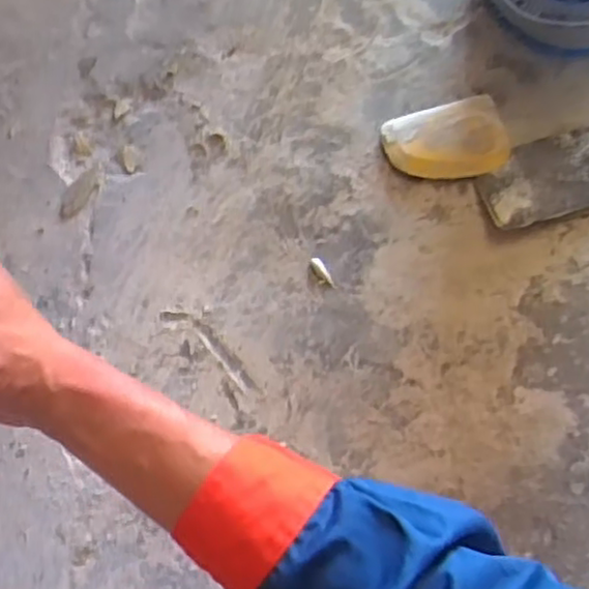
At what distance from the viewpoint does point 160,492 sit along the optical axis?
353 millimetres

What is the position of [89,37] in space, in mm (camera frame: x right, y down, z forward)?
(-173, -216, 607)

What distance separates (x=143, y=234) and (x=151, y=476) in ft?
0.915

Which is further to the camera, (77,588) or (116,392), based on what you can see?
(77,588)

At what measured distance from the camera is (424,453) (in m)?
0.574

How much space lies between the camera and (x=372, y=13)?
24.67 inches

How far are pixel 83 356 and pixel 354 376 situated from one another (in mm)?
275

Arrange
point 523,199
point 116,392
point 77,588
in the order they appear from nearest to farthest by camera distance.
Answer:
point 116,392
point 77,588
point 523,199

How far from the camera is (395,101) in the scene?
0.616 m

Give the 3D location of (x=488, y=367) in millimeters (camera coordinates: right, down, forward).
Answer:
(156, 59, 591)

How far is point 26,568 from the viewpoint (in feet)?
1.778

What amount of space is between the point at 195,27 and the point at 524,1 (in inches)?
10.53

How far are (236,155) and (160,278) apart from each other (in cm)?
11.9

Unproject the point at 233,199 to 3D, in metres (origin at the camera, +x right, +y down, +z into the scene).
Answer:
(-0.050, -0.078, 0.596)

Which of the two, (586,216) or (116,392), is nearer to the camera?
(116,392)

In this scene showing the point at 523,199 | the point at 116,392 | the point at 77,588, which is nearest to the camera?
the point at 116,392

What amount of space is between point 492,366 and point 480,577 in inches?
10.75

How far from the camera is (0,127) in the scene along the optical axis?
58.8 centimetres

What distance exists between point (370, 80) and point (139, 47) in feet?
0.645

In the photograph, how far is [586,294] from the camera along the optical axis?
0.602 metres

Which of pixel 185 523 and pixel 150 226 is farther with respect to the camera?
pixel 150 226

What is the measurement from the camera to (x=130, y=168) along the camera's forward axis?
59.6 centimetres

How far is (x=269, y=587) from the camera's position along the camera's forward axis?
0.340 metres
